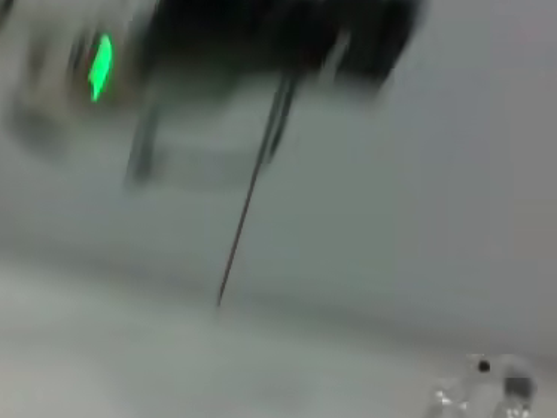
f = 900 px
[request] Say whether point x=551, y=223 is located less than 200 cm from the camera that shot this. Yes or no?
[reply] Yes.
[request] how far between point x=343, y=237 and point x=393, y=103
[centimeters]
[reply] Just about 10.1 cm.
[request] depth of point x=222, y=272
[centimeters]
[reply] Point x=222, y=272 sits about 65.7 cm away.
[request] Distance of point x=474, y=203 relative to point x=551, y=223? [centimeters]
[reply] 6.1 cm
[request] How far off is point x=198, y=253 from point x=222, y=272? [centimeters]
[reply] Estimated: 2.4 cm.
